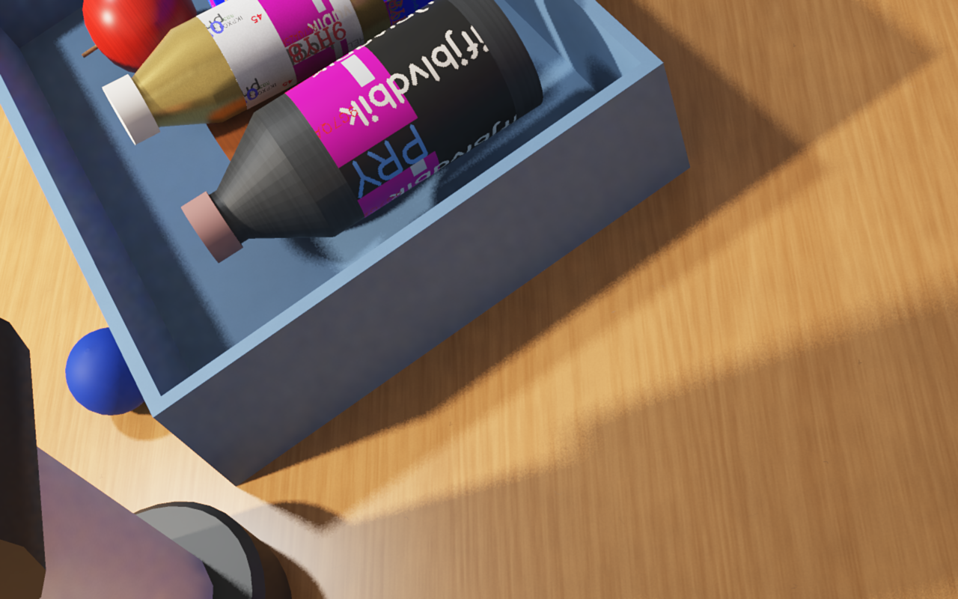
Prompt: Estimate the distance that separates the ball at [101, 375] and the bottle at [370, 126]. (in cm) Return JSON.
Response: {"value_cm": 17.7}

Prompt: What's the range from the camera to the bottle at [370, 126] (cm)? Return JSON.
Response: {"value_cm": 52.5}

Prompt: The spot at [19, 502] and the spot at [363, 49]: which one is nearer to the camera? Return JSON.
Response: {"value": "spot at [19, 502]"}

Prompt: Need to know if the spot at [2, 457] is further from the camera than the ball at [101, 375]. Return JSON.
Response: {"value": false}

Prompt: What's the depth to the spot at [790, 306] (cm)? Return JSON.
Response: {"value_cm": 52.7}

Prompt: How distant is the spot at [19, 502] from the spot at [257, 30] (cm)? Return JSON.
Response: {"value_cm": 27.3}

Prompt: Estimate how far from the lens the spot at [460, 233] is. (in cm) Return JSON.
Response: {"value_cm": 52.5}

